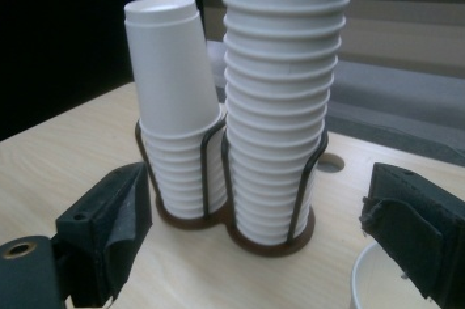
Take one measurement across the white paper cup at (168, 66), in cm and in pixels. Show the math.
Real span ≈ 6.8 cm
Opposite edges: (134, 72), (209, 59)
Apparent span = √((209 - 134)² + (72 - 59)²) = 76 px
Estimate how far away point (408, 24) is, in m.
1.322
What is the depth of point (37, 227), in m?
0.368
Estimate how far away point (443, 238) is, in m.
0.067
